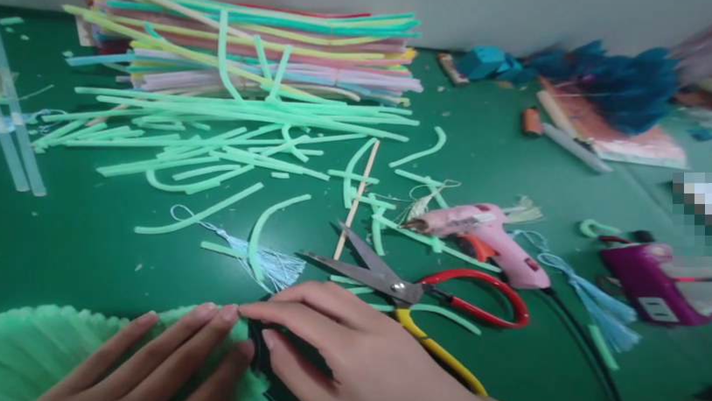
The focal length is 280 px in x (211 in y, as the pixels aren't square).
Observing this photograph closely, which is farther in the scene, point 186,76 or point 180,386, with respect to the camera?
point 186,76

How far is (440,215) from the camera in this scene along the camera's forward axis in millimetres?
293

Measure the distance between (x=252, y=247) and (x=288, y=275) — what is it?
4.1 centimetres

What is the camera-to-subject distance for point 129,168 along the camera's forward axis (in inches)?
7.26

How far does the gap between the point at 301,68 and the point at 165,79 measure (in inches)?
5.54

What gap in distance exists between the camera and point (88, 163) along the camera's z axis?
0.17m

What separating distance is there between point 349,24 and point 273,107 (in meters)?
0.14

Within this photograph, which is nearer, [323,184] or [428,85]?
[323,184]

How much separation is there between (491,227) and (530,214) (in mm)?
99

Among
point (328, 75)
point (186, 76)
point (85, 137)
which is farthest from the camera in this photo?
point (328, 75)

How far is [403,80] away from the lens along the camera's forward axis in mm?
357

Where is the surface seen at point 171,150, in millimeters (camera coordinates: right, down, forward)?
(-157, -60, 211)

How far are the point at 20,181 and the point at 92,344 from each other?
0.16 meters

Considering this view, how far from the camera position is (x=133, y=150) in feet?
0.64

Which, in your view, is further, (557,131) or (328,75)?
(557,131)

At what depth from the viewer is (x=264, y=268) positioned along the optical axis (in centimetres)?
20.5

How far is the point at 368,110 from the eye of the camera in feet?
1.12

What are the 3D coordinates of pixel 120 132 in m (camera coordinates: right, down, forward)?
(-0.198, -0.081, 0.195)

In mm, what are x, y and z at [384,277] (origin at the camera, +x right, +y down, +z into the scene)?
(22, 84, 248)

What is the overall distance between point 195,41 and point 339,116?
167 mm

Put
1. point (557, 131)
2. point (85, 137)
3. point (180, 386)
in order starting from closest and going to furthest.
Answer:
point (180, 386) → point (85, 137) → point (557, 131)

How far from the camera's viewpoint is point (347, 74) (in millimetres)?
322

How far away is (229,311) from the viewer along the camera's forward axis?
17.2 cm
